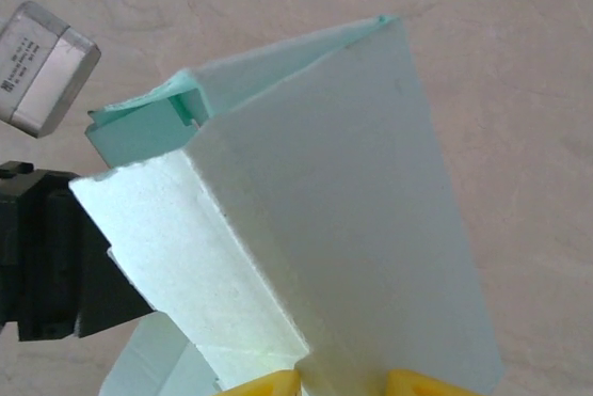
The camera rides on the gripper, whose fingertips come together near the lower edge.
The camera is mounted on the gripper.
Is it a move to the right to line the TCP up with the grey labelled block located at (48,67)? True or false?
False
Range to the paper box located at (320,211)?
85 mm or so.
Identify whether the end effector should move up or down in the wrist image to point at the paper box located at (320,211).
Up, in the image.
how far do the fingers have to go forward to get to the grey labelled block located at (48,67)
92 mm ahead.
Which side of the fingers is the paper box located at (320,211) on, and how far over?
Approximately 5 mm left.
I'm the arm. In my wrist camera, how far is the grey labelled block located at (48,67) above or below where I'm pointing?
A correction of 60 mm up.
